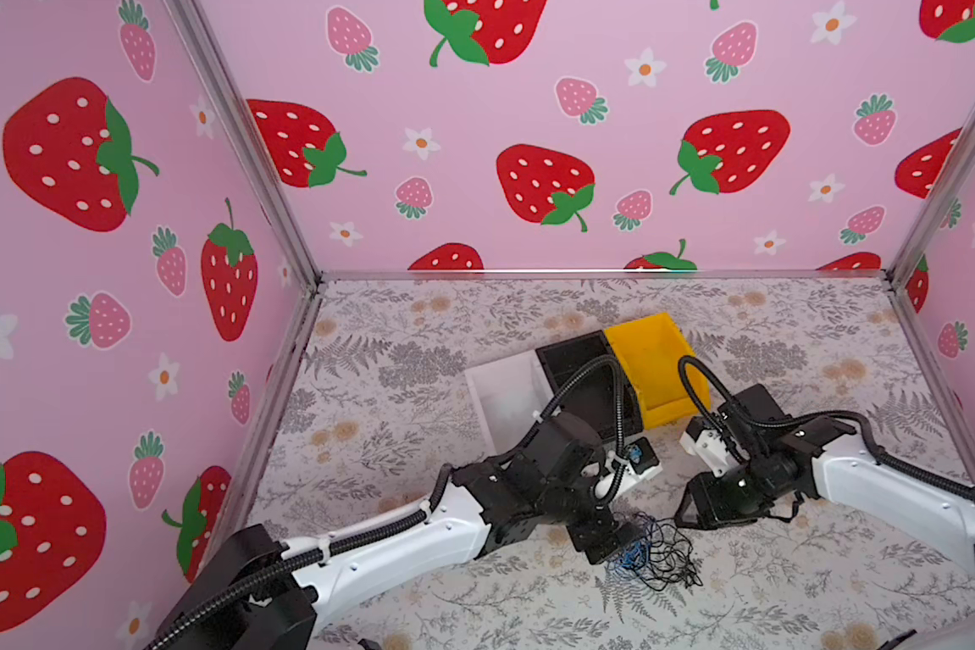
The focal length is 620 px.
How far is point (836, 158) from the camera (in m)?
1.09
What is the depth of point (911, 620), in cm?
82.9
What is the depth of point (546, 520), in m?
0.68
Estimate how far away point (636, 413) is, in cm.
97.2
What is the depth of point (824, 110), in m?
1.01
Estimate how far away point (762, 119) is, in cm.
103.9
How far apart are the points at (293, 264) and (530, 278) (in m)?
0.46
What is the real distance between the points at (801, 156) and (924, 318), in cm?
41.8
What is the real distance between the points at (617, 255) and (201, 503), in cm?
83.0
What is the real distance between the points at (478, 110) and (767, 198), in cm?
54.3
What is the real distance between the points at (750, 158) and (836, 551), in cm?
64.7
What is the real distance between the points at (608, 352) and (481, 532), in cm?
50.3
